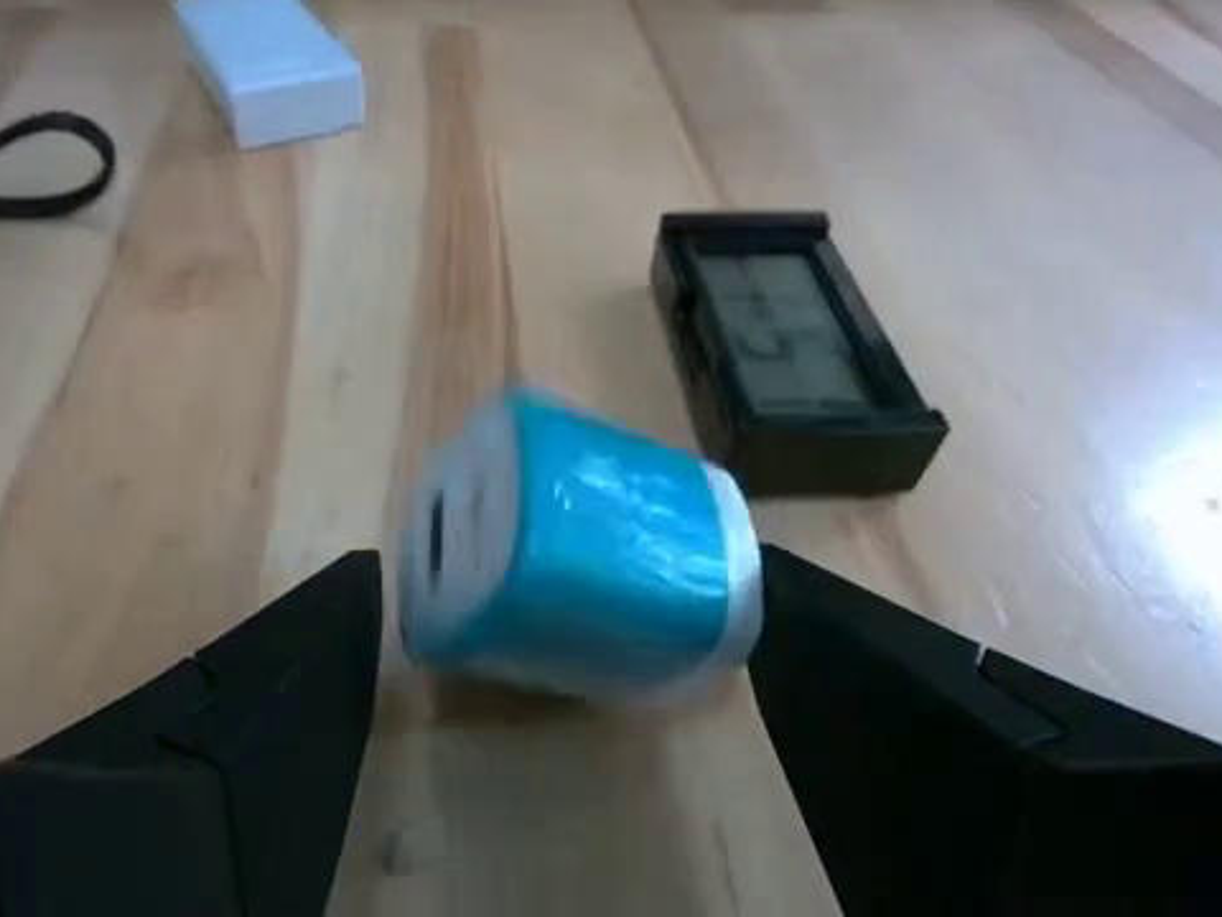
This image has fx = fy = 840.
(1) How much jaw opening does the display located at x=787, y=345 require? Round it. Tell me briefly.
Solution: A gripper closing on the display located at x=787, y=345 needs an opening of about 4 centimeters.
